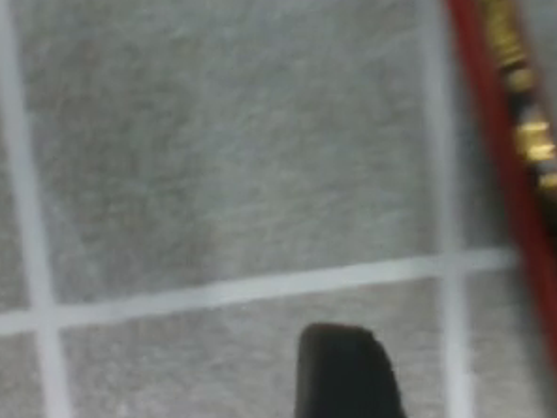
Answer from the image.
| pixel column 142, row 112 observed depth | 12 centimeters. |
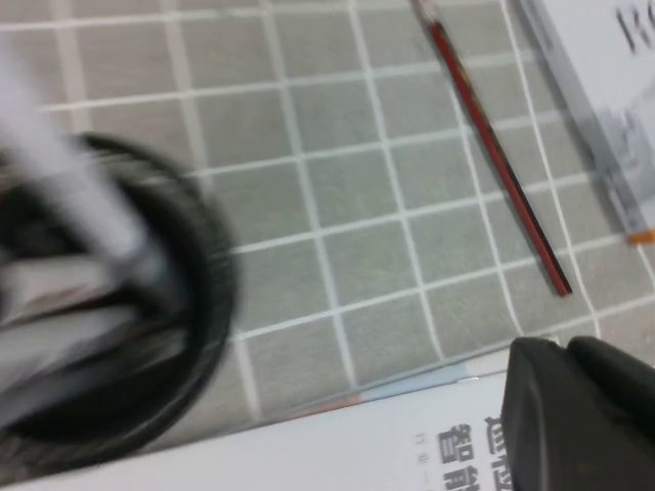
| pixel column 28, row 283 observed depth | 16 centimeters. |
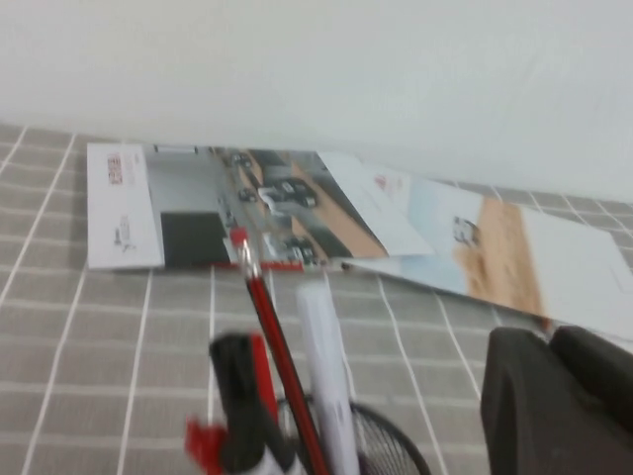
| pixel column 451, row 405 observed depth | 42 centimeters. |
